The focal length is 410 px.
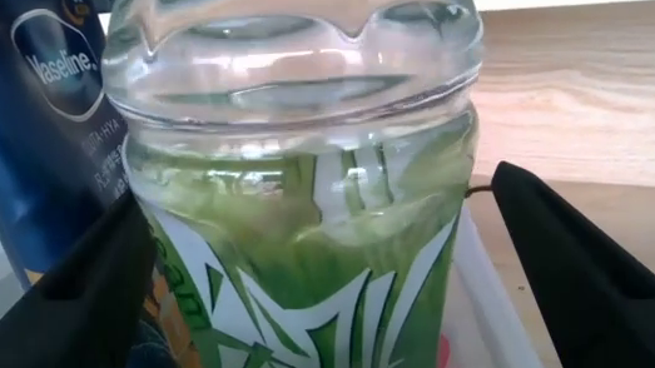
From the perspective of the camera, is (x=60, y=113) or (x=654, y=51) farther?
(x=654, y=51)

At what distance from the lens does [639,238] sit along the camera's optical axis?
29.7cm

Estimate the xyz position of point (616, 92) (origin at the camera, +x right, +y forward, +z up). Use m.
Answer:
(0.239, 0.349, 0.076)

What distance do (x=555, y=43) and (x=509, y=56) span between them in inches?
1.38

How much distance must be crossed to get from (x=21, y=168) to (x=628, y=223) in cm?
37.4

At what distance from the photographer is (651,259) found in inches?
10.78

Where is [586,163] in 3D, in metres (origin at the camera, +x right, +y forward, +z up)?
(0.233, 0.377, 0.018)

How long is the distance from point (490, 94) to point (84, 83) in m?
0.350

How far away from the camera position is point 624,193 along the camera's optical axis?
0.359 metres

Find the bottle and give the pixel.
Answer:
(297, 219)

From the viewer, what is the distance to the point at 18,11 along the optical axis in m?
0.084

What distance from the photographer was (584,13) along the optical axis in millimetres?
332

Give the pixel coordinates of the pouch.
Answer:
[33,132]

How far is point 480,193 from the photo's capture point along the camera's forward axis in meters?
0.385

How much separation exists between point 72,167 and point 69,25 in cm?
3.5

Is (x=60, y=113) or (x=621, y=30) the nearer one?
(x=60, y=113)

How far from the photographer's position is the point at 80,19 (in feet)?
0.333

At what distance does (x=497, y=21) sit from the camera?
349mm
